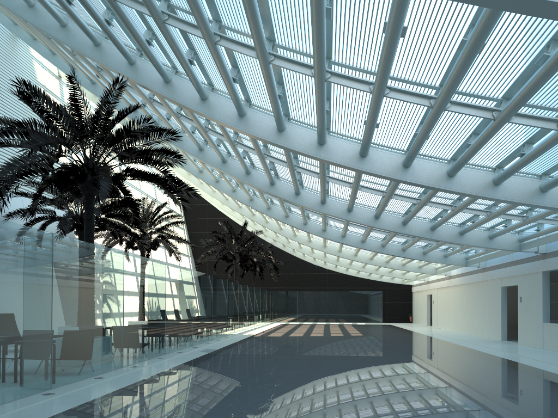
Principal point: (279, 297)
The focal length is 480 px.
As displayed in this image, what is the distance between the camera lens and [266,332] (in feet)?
86.0

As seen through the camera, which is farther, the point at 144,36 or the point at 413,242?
the point at 413,242

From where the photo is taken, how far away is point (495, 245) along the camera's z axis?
52.1ft

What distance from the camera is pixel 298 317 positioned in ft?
131

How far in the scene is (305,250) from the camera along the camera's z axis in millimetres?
34776

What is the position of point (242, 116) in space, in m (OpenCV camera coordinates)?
(-0.81, -4.04, 10.63)

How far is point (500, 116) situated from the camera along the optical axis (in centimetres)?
707

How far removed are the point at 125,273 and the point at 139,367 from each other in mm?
2181

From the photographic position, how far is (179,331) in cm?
1497

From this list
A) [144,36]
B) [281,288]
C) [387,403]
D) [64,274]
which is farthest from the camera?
[281,288]

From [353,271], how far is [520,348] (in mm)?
24450

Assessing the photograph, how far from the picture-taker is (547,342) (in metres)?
15.7

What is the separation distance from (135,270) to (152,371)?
2605 millimetres

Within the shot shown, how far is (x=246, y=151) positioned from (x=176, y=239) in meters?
10.7

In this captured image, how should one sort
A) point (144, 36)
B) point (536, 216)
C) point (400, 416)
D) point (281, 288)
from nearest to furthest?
point (400, 416) < point (144, 36) < point (536, 216) < point (281, 288)

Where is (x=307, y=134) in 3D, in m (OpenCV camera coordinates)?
(0.62, -3.60, 10.47)

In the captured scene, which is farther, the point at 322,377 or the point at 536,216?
the point at 536,216

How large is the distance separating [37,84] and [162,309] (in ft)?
49.5

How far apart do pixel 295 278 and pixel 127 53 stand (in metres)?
31.5

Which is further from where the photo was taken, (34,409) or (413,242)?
(413,242)

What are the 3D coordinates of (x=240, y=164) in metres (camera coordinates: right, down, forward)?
(-1.36, -4.70, 16.80)

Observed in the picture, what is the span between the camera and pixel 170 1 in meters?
7.77

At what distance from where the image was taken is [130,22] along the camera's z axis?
338 inches
